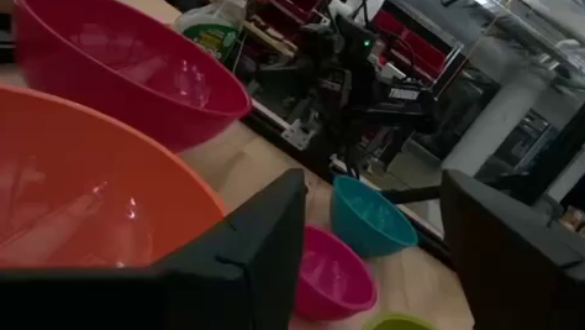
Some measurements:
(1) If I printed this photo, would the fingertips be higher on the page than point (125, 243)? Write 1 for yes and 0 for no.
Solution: 1
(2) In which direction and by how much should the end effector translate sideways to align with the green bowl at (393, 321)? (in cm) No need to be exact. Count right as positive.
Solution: +3
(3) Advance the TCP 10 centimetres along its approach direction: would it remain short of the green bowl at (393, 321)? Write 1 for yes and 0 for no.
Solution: 1
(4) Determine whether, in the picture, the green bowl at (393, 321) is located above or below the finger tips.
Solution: below
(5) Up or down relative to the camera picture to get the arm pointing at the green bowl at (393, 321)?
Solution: down
